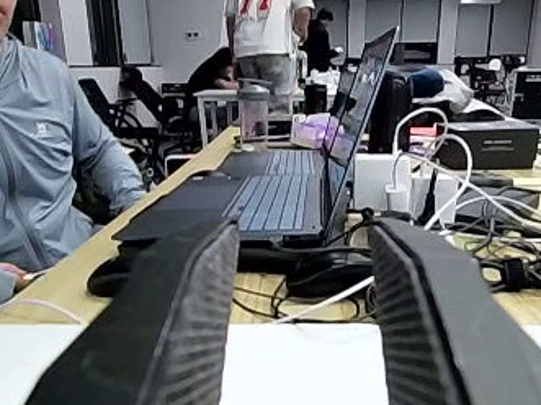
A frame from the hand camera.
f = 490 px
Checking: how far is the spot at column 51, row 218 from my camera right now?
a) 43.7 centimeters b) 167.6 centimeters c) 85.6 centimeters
c) 85.6 centimeters
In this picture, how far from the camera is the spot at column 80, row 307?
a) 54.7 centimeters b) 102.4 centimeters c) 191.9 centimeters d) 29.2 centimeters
a) 54.7 centimeters
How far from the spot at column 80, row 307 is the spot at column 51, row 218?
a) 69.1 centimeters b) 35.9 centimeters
b) 35.9 centimeters
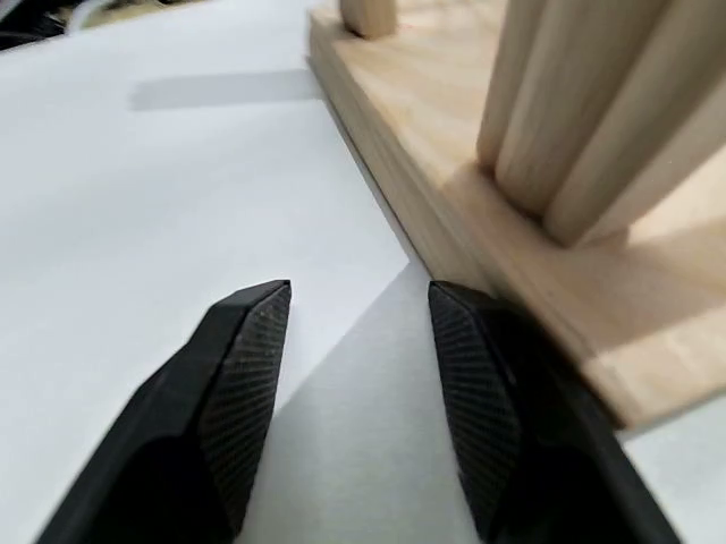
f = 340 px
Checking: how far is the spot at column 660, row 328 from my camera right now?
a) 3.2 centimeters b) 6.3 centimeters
b) 6.3 centimeters
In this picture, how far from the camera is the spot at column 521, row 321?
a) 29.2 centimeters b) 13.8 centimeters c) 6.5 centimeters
c) 6.5 centimeters
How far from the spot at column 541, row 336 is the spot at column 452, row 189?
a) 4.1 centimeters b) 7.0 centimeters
a) 4.1 centimeters
